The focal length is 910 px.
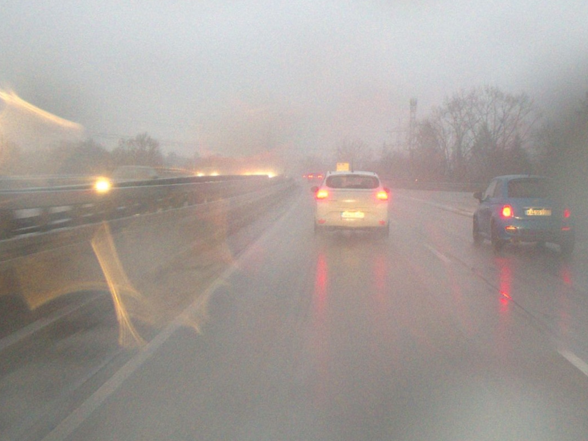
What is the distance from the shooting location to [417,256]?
19.4 meters

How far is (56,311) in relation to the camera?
942cm

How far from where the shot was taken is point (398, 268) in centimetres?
1959

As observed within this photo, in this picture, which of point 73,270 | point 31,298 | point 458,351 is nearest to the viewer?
point 458,351

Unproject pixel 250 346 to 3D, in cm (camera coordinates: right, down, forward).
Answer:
(-37, 104, 806)

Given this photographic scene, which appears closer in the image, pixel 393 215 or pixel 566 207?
pixel 566 207

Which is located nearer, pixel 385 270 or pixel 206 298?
pixel 206 298

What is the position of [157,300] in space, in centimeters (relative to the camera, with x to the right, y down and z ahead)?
(-160, 89, 1095)

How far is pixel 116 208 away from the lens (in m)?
14.5

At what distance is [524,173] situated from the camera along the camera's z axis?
55.0 feet

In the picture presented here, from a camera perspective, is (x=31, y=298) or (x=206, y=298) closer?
(x=31, y=298)

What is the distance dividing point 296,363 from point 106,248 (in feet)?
23.9

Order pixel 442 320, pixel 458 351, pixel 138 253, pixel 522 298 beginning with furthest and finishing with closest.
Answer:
pixel 522 298, pixel 138 253, pixel 442 320, pixel 458 351

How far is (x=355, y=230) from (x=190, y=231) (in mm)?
3721

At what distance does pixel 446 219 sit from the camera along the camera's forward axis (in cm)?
1688

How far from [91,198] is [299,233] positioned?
7370 millimetres

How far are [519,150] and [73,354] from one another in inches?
430

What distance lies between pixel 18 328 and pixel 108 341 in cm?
83

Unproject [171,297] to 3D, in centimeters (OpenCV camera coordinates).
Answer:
(-142, 86, 1093)

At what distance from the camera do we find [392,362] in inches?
299

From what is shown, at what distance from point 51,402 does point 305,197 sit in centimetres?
1344

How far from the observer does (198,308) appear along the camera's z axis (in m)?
10.4

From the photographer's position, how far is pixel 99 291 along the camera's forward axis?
11.1 m
